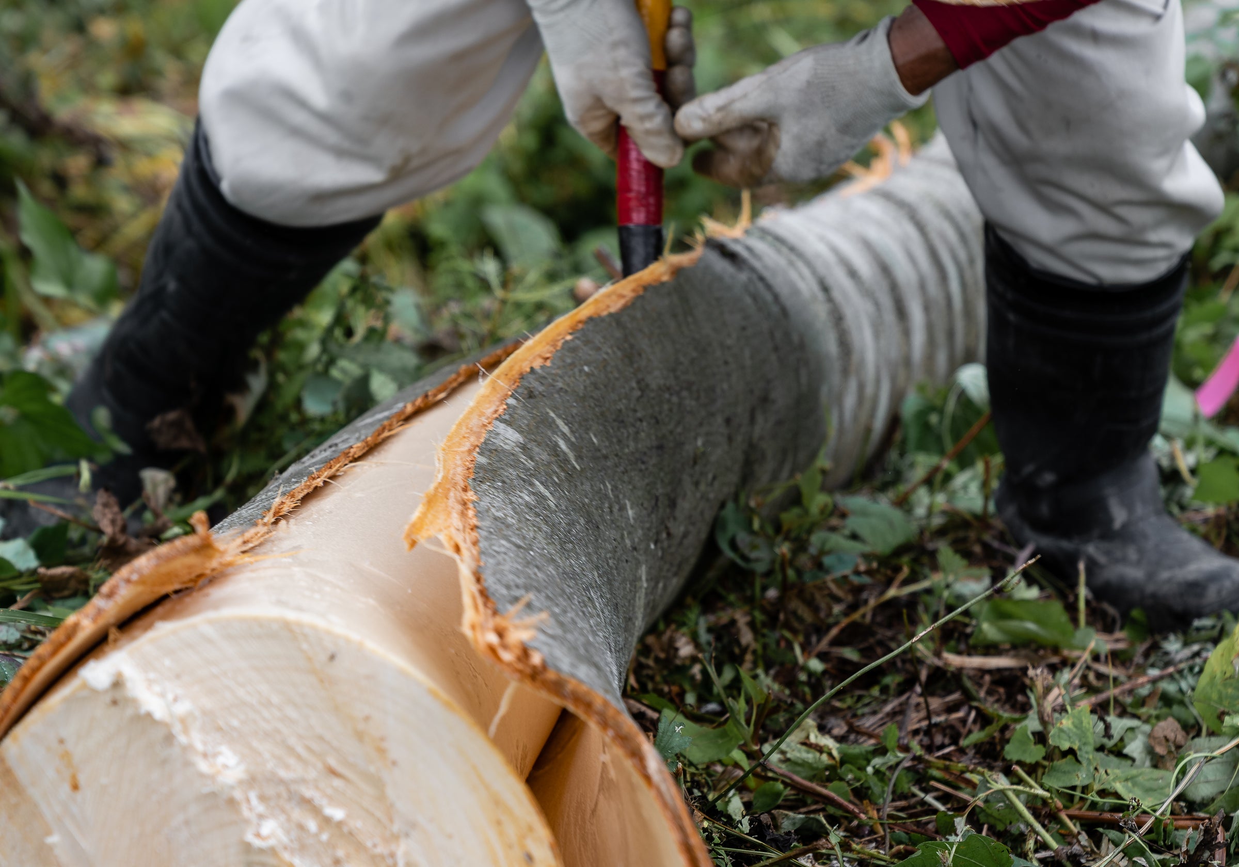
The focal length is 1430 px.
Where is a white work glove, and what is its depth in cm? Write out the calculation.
Location: (799, 114)
Edges: (693, 161), (896, 75)
Apparent size = √((896 - 693)² + (161 - 75)²) = 220 px
Actual size ≈ 17.0 cm
Depth = focal length · actual size / apparent size = 1430 · 17.0 / 220 = 110.5 cm
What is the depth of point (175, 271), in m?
1.23
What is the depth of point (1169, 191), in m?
1.11
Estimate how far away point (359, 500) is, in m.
0.91
